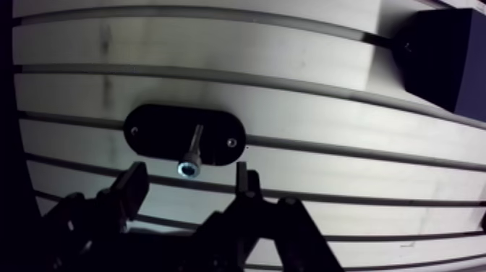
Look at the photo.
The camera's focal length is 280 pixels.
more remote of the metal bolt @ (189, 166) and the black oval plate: black oval plate
